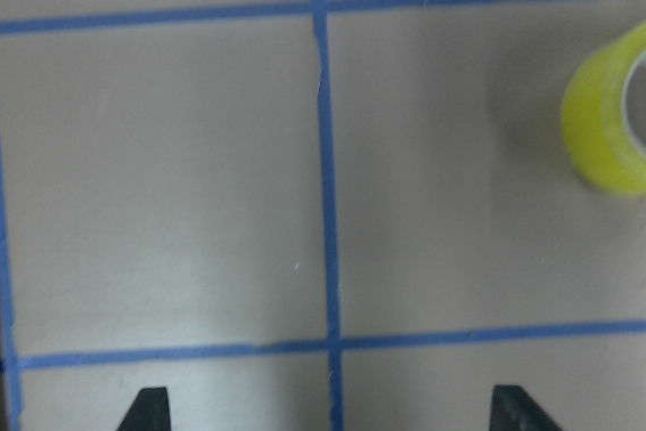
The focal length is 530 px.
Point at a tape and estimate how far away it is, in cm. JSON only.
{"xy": [604, 147], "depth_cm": 34.5}
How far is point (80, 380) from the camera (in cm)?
39.5
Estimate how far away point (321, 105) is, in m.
0.382
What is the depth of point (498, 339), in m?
0.394
